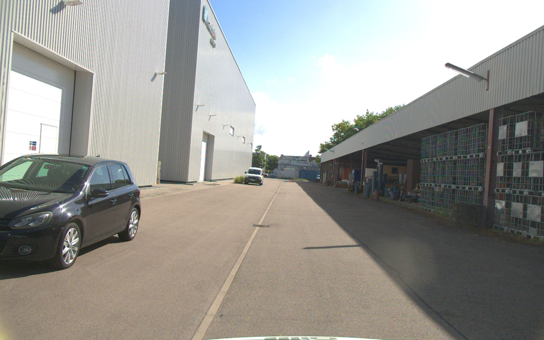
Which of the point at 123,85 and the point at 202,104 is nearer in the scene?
the point at 123,85

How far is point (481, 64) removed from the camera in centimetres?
1670

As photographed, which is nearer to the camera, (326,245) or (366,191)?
(326,245)

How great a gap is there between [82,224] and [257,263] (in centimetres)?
290

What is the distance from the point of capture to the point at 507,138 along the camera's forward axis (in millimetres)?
14384

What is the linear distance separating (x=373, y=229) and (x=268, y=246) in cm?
481

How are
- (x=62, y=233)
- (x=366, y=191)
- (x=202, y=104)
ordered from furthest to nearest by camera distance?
(x=202, y=104) → (x=366, y=191) → (x=62, y=233)

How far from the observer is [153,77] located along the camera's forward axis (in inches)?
957

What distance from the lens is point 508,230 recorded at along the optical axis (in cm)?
1391

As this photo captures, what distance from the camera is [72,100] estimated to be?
55.9 ft

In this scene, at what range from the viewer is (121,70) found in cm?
1975

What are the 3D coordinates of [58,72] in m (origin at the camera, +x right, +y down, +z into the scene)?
(-7.56, -3.12, 15.87)

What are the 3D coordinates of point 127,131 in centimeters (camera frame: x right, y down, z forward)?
(-689, -156, 2114)

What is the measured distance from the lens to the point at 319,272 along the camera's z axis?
7.20 m

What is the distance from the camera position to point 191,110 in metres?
35.0

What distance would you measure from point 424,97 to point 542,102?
17.5ft

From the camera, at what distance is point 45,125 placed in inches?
600

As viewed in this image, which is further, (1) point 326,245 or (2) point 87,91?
(2) point 87,91

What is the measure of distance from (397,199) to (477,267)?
23.3 metres

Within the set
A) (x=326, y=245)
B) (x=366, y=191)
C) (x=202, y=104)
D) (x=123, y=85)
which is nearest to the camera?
(x=326, y=245)

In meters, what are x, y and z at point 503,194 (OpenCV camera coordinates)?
(8.70, 1.01, 17.49)

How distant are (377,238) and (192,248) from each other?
486 cm

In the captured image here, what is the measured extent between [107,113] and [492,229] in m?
14.9
